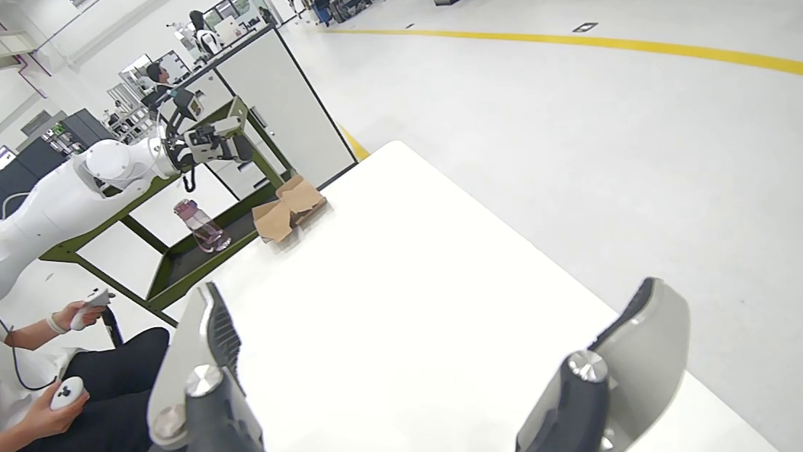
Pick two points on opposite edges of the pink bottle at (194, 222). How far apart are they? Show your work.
True size ≈ 19.6 cm
Opposite edges: (176, 204), (222, 250)
Size in pixels = √((222 − 176)² + (250 − 204)²) = 65 px
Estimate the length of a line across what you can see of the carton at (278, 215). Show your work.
True size ≈ 14.1 cm
Opposite edges: (258, 233), (312, 186)
Size in pixels = √((312 − 258)² + (233 − 186)²) = 72 px
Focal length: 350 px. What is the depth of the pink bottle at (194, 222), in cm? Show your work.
Depth = focal length × true size ÷ size in pixels = 350 × 19.6 ÷ 65 = 105.5 cm
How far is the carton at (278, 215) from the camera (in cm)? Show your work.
Depth = focal length × true size ÷ size in pixels = 350 × 14.1 ÷ 72 = 68.5 cm
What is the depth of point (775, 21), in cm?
141.7
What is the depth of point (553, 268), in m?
0.377
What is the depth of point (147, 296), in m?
1.041
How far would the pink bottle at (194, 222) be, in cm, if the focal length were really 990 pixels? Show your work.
Depth = focal length × true size ÷ size in pixels = 990 × 19.6 ÷ 65 = 298.5 cm
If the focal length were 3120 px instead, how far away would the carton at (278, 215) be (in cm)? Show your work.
Depth = focal length × true size ÷ size in pixels = 3120 × 14.1 ÷ 72 = 611.0 cm
